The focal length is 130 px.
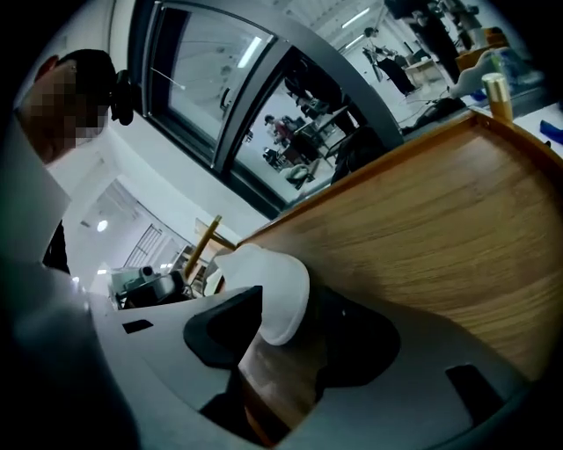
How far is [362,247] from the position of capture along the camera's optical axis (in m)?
0.113

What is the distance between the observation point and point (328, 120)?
889 mm

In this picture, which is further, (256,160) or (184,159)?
(256,160)

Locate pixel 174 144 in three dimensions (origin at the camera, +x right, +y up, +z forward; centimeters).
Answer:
(-82.0, 57.7, 71.0)

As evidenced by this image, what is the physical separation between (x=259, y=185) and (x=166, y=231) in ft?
19.358

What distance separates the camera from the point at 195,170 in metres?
0.782

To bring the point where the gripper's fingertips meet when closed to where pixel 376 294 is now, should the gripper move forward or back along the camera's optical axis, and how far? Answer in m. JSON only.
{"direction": "back", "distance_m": 0.022}

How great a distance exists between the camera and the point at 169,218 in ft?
5.219

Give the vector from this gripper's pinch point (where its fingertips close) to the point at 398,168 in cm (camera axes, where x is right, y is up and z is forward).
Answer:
(12.8, 11.4, 0.8)

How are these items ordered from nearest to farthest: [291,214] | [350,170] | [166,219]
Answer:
[291,214] < [350,170] < [166,219]

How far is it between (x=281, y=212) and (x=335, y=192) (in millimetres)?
957

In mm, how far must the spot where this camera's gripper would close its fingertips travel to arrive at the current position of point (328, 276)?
54

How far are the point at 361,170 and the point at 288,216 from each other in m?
0.150

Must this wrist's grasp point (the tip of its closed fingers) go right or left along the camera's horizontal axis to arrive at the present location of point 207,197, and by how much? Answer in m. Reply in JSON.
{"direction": "left", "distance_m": 0.529}

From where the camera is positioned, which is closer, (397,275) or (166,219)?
(397,275)

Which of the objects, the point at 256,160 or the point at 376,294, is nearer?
the point at 376,294

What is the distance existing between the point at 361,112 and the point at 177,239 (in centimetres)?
652.9

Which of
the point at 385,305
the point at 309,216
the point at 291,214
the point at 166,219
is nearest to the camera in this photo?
the point at 385,305

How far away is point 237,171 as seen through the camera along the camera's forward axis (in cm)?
96.4

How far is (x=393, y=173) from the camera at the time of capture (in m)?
0.117

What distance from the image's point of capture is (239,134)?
628 millimetres

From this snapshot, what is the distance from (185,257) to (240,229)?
1.298 metres

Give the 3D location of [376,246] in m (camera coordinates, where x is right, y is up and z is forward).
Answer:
(0.077, -0.020, 0.103)

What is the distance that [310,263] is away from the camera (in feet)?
0.519

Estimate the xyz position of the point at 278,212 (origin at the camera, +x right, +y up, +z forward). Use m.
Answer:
(-0.074, 0.096, 1.107)

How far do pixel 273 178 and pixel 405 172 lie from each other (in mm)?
1147

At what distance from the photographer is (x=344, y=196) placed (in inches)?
6.53
